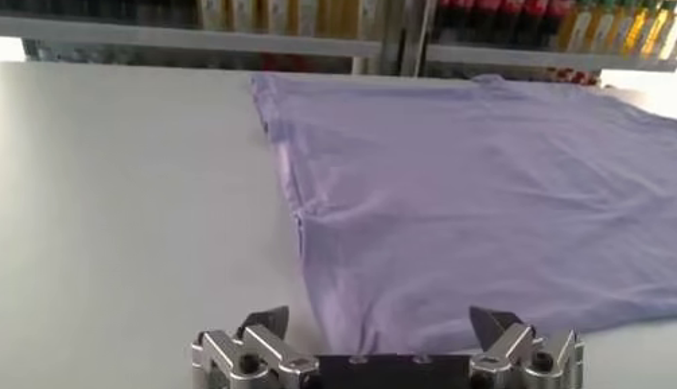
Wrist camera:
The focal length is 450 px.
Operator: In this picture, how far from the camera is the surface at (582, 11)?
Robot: The image puts the surface at (582, 11) at a depth of 119 cm.
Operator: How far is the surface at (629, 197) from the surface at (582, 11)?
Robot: Between the surface at (629, 197) and the surface at (582, 11), the distance is 103 cm.
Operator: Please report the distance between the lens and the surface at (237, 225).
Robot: In this image, the depth of the surface at (237, 225) is roughly 30 cm.
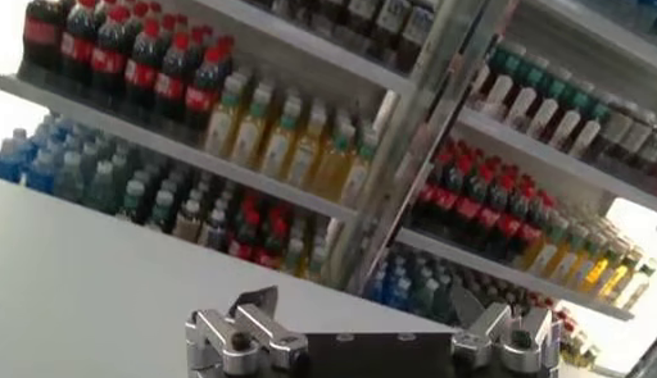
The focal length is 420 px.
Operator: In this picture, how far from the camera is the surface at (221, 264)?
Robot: The image puts the surface at (221, 264) at a depth of 54 cm.
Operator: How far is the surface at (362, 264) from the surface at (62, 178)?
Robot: Between the surface at (362, 264) and the surface at (62, 178), the distance is 76 cm.
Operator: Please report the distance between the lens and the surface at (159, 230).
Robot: In this image, the depth of the surface at (159, 230) is roughly 109 cm.
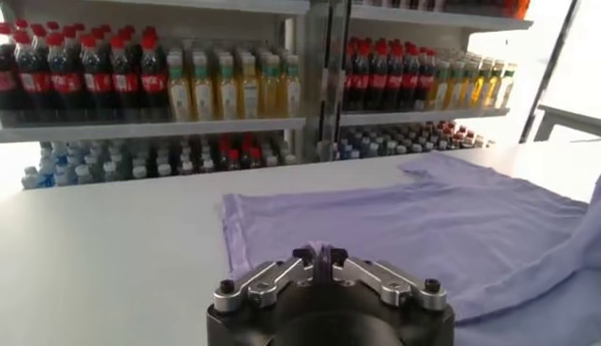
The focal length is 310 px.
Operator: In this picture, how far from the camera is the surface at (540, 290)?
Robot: The image puts the surface at (540, 290) at a depth of 32 cm.
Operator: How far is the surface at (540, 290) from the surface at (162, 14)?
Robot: Between the surface at (540, 290) and the surface at (162, 14), the distance is 127 cm.
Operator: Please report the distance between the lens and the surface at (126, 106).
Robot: In this image, the depth of the surface at (126, 106) is roughly 89 cm.
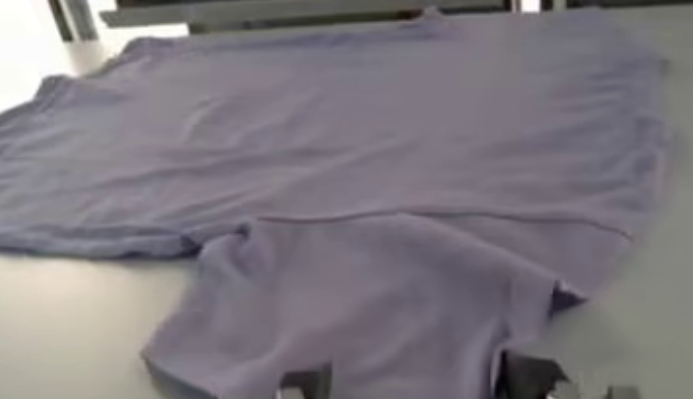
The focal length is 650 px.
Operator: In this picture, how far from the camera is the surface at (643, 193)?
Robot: The image puts the surface at (643, 193) at a depth of 31 cm.
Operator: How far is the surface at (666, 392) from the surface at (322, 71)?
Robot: Between the surface at (666, 392) and the surface at (322, 71), the distance is 41 cm.
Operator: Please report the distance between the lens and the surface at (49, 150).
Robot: In this image, the depth of the surface at (49, 150) is roughly 53 cm.
